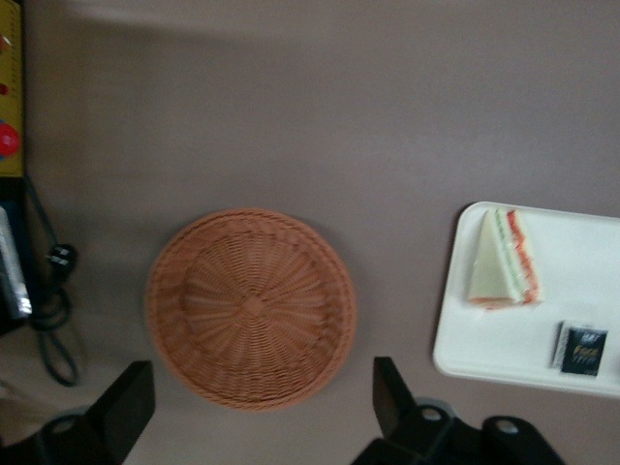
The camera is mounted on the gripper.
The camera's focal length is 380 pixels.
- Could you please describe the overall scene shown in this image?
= A plain greyish surface is viewed from above, with a round woven basket near the centre and a white tray holding a sandwich wedge and a small dark packet on the right. A yellow and black object with a red round part is partly visible at the left edge, beside a black cable. Two black gripper fingers extend into view from the bottom.
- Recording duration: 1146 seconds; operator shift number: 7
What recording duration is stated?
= 1146 seconds
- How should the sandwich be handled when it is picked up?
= It should be grasped gently, with light and even pressure, so that the soft bread is not crushed and the filling stays in place.
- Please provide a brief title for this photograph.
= Tabletop Items Before a Robotic Gripper
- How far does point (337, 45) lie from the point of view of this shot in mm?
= 512
